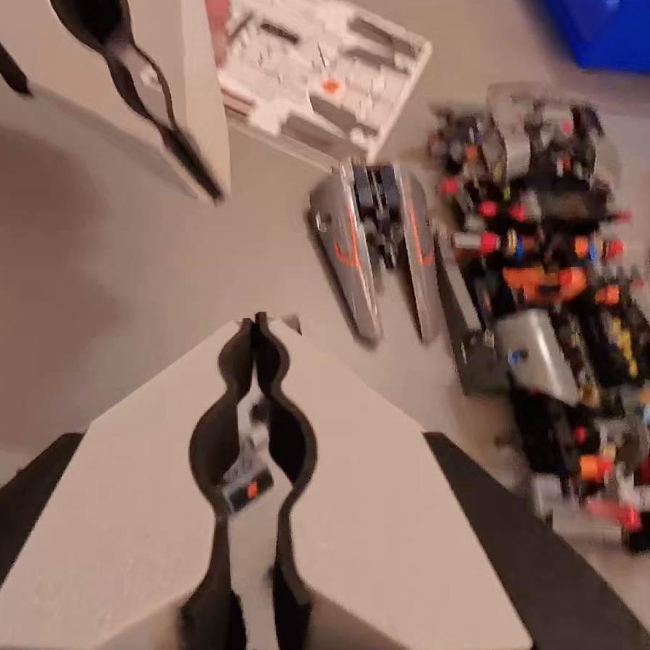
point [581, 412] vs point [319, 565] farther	point [581, 412]
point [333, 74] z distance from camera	41.7 cm
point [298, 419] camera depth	9.9 cm
